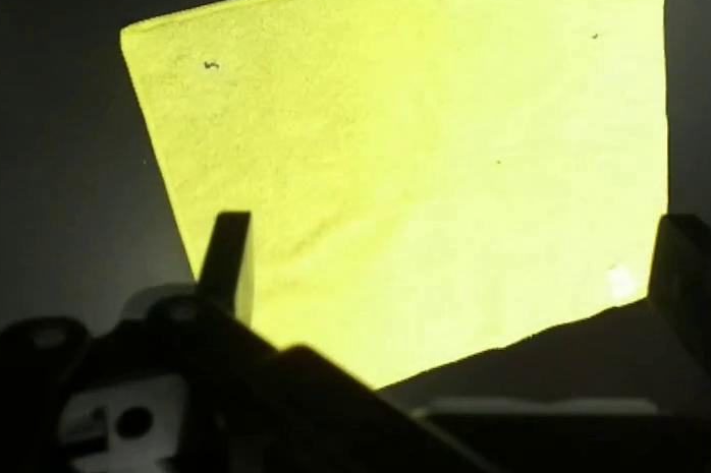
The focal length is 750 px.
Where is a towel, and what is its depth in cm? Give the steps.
Location: (433, 122)
Opposite edges: (176, 222), (666, 110)
Apparent size = √((666 - 176)² + (222 - 110)²) = 503 px
Actual size ≈ 36.2 cm
Depth = focal length · actual size / apparent size = 750 · 36.2 / 503 = 54.0 cm
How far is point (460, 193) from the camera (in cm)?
52.7
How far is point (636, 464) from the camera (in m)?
0.09
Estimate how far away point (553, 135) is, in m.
0.53
